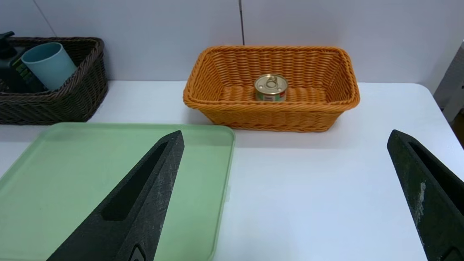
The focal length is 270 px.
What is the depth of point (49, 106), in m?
0.471
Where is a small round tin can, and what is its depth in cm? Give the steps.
Pixel: (271, 83)
Endpoints: (255, 87), (287, 87)
Apparent span = 287 - 255 = 32 px
Actual span ≈ 6.2 cm
Depth = focal length · actual span / apparent span = 270 · 6.2 / 32 = 52.3 cm
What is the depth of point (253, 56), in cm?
55.8
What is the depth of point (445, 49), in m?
0.535
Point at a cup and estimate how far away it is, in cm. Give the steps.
Pixel: (47, 60)
Endpoints: (36, 75), (64, 49)
Apparent span = √((64 - 36)² + (75 - 49)²) = 38 px
Actual span ≈ 7.2 cm
Depth = focal length · actual span / apparent span = 270 · 7.2 / 38 = 51.2 cm
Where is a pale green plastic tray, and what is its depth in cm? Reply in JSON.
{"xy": [82, 155], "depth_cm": 48.2}
